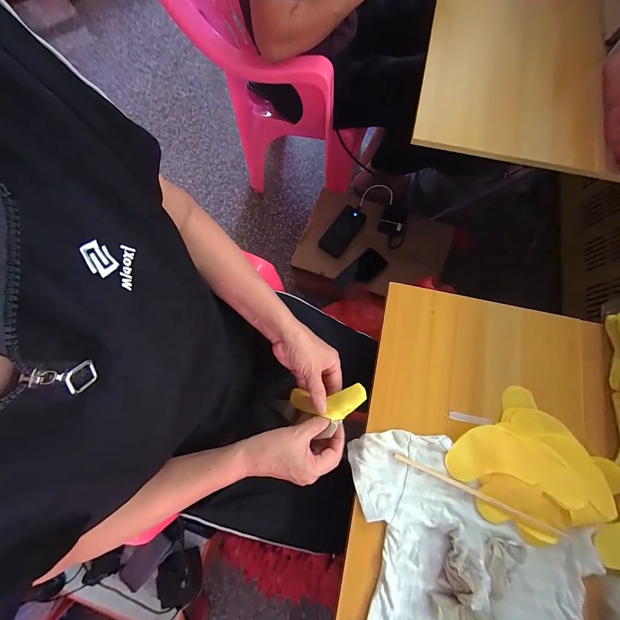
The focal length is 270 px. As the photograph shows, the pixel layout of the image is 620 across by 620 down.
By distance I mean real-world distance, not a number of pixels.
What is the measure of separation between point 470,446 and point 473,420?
36 mm

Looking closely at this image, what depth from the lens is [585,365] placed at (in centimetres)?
40.5

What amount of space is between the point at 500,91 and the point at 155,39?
151.9 cm

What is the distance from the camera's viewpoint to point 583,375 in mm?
403

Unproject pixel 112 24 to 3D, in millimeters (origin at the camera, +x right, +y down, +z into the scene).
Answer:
(-963, -1396, 1333)

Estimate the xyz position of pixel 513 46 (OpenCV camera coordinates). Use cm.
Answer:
(47.3, -61.4, 63.5)

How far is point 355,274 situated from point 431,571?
0.617 metres

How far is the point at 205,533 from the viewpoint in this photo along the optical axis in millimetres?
617

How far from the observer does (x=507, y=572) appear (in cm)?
32.5

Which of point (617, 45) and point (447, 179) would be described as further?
point (447, 179)

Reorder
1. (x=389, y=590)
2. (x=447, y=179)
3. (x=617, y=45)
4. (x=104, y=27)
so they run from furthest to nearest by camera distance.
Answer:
(x=104, y=27)
(x=447, y=179)
(x=617, y=45)
(x=389, y=590)

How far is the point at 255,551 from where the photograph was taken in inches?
27.21

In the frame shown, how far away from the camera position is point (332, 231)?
816 millimetres

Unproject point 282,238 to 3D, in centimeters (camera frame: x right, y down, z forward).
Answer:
(-10.2, -26.3, 100.3)

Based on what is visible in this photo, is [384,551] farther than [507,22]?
No

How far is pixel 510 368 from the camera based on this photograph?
40.8 cm

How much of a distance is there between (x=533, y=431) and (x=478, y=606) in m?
0.216

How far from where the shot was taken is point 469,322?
41.3cm

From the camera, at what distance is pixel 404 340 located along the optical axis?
415 millimetres

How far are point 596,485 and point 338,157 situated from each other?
2.747 feet

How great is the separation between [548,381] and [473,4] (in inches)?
31.35

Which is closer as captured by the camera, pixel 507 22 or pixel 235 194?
pixel 507 22

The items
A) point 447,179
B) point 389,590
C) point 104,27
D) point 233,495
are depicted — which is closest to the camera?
point 389,590
